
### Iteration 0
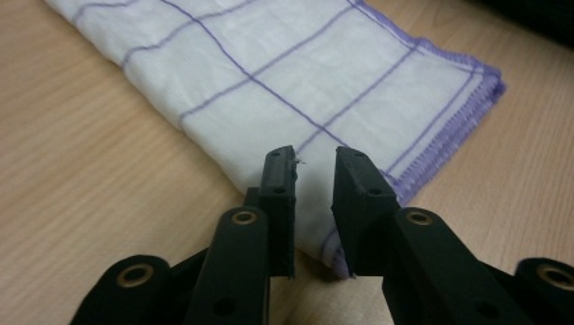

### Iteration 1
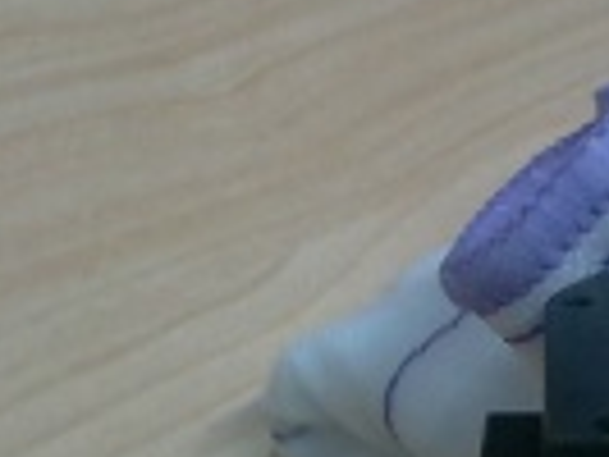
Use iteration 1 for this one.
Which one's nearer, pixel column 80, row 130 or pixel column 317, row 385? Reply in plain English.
That's pixel column 317, row 385.
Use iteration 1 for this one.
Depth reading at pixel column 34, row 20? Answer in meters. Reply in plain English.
Roughly 0.252 meters from the viewpoint.
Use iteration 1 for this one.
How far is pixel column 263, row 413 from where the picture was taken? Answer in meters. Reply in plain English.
Maybe 0.177 meters.
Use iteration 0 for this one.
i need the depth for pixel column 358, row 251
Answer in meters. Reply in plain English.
About 0.076 meters from the camera.
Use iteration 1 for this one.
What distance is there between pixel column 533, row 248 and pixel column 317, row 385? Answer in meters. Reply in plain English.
It's about 0.071 meters.
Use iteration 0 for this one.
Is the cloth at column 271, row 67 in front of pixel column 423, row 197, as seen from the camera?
No
